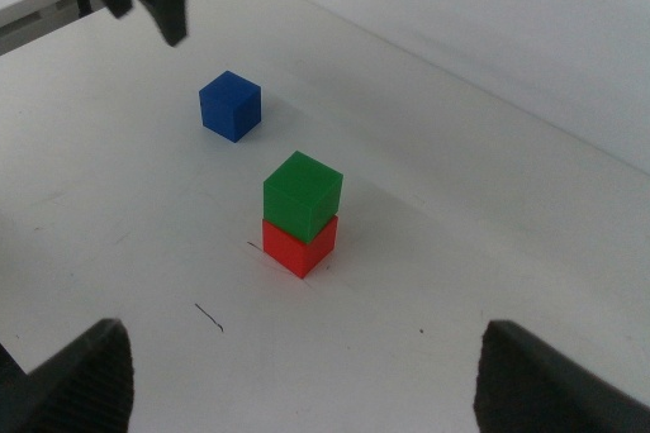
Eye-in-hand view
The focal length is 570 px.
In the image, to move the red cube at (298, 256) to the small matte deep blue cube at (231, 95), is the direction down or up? up
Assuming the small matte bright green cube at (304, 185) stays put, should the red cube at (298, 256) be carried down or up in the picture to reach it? up
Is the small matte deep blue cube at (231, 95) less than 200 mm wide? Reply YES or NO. YES.
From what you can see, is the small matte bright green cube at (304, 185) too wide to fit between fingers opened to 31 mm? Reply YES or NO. YES.
